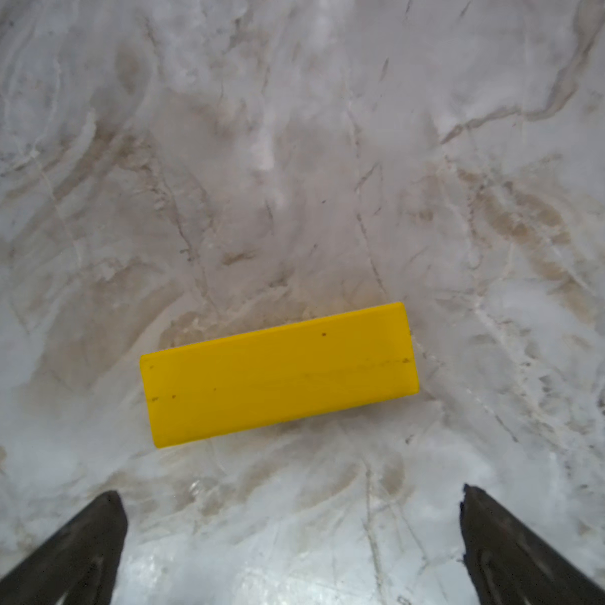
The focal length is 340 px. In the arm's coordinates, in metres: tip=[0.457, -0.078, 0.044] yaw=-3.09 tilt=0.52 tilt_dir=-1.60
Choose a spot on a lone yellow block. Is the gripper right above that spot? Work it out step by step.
Lone yellow block: at (280, 374)
Where the gripper would land: (287, 463)
Offset right in the picture ≈ -0.002 m
Offset up in the picture ≈ 0.032 m
Picture right, in the arm's axes = (cos(yaw), sin(yaw)) = (cos(-3.09), sin(-3.09)) = (-0.999, -0.052)
Picture up, in the arm's axes = (-sin(yaw), cos(yaw)) = (0.052, -0.999)
Move = offset right * picture right + offset up * picture up = -0.002 * (-0.999, -0.052) + 0.032 * (0.052, -0.999) = (0.004, -0.032) m
Target = tip + move = (0.457, -0.078) + (0.004, -0.032) = (0.461, -0.110) m
Distance to move = sqrt(0.004^2 + (-0.032)^2) = 0.032 m
Lined up (within 0.02 m)? 0.032 >= 0.02, so no
